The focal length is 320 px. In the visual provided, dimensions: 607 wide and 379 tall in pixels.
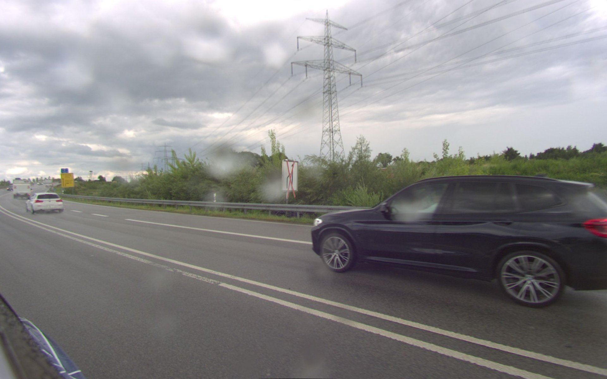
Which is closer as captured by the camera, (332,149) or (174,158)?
(332,149)

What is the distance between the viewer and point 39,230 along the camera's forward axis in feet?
41.5

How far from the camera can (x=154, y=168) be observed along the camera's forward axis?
44.0m

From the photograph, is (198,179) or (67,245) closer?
(67,245)

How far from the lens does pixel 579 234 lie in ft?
12.0

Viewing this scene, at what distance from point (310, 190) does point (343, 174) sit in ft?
7.63

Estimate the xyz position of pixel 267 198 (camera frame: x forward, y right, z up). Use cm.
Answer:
(2073, -207, -61)

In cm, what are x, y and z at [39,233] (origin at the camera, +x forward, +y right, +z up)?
(1197, -985, -165)

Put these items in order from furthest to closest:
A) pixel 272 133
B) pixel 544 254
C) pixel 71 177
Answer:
pixel 71 177
pixel 272 133
pixel 544 254

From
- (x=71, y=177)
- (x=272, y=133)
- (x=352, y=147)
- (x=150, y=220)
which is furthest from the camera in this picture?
(x=71, y=177)

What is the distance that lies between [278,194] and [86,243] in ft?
39.2

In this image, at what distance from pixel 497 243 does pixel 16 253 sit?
10388 millimetres

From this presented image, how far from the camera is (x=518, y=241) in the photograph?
3.99 meters

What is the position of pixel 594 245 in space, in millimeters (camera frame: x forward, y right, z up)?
(3503, 3289, -617)

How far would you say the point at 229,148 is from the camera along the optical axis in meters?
31.5

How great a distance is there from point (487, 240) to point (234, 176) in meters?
28.1

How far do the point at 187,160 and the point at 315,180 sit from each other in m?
21.1

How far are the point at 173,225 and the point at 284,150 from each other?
10450 mm

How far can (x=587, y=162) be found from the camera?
30.6 metres

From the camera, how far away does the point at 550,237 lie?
12.2 ft

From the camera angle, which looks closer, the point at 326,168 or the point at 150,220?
the point at 150,220

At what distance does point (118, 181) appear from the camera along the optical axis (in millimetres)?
49002

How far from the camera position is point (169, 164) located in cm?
3097
